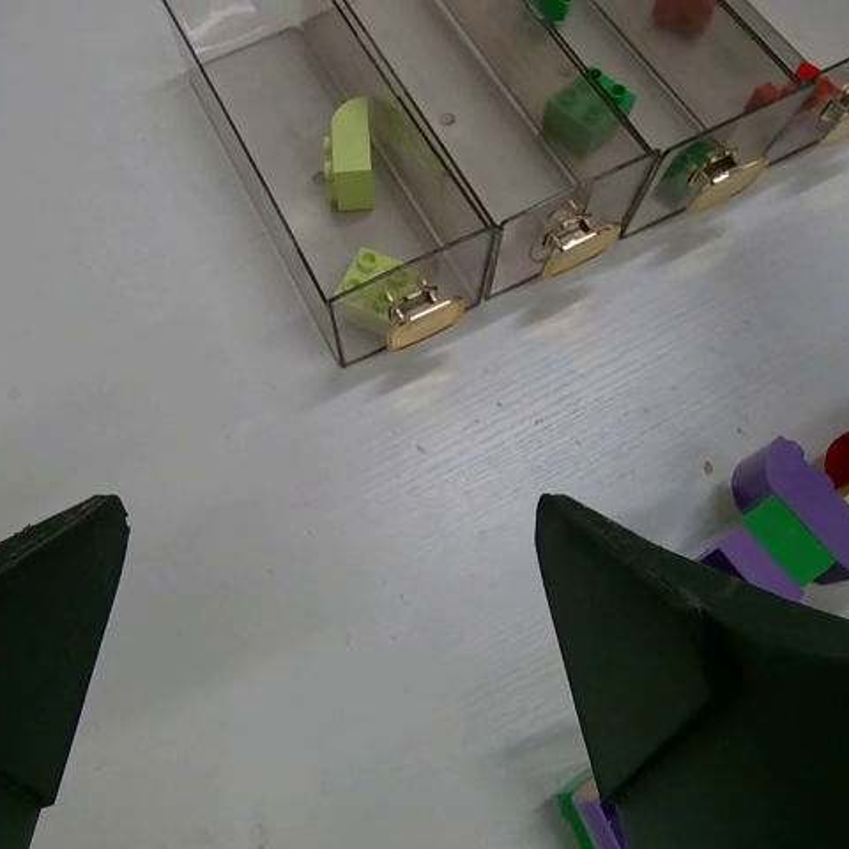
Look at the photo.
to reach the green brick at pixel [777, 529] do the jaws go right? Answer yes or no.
Yes.
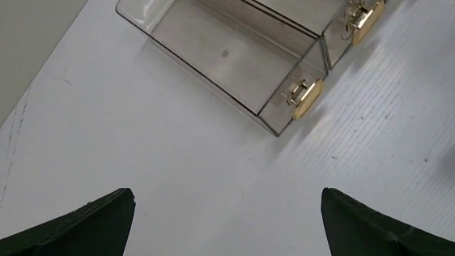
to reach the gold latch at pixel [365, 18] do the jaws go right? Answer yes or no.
Yes.
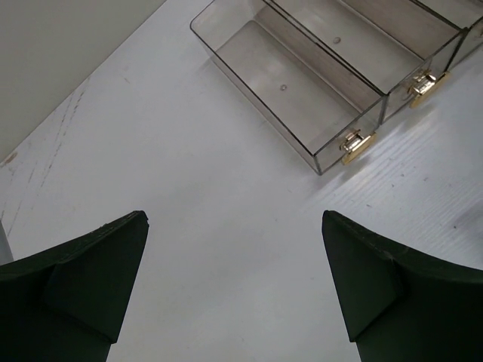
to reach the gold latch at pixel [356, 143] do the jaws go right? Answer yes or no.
Yes.
